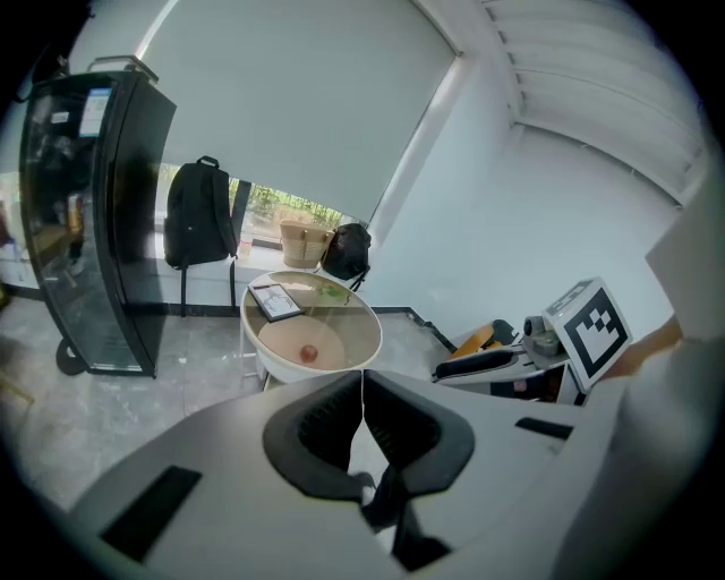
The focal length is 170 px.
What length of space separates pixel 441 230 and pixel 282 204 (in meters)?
1.44

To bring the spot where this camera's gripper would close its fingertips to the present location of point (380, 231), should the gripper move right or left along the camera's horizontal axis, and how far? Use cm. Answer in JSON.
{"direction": "right", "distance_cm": 12.8}

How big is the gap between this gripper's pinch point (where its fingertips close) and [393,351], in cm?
146.6

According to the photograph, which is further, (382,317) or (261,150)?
(382,317)

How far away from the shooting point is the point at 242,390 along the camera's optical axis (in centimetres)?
66.9

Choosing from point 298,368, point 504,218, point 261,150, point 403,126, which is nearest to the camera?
point 298,368

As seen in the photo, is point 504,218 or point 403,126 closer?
point 403,126

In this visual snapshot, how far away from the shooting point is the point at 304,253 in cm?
106.1

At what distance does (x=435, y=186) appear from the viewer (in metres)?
1.23

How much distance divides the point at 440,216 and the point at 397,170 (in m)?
0.58

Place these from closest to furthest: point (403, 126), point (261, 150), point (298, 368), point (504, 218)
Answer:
point (298, 368) < point (261, 150) < point (403, 126) < point (504, 218)

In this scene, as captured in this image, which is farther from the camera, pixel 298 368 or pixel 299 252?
pixel 299 252

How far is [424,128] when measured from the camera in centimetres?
105.5

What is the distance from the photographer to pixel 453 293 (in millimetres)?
1872

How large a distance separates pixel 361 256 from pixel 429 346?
1.30m

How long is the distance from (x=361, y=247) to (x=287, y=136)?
82.1 centimetres

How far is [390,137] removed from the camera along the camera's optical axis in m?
1.04

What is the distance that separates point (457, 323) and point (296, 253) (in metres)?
1.82

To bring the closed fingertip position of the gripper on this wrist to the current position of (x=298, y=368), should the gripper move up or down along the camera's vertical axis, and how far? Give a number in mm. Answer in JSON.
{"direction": "down", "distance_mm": 204}

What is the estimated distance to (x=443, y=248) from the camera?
70.73 inches

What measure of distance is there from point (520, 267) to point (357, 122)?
6.269ft

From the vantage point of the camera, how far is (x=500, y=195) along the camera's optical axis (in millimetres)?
1499

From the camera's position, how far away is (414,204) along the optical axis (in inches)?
48.55

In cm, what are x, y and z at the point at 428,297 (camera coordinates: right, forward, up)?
(82.6, 208.4, -17.5)

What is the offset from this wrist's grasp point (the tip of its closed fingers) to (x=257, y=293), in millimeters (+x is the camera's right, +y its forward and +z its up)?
(-429, 517, 11)

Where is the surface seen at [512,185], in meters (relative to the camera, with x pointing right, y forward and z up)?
(1.648, 1.390, 1.086)

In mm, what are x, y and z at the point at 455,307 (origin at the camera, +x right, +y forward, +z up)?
(1074, 1845, -280)
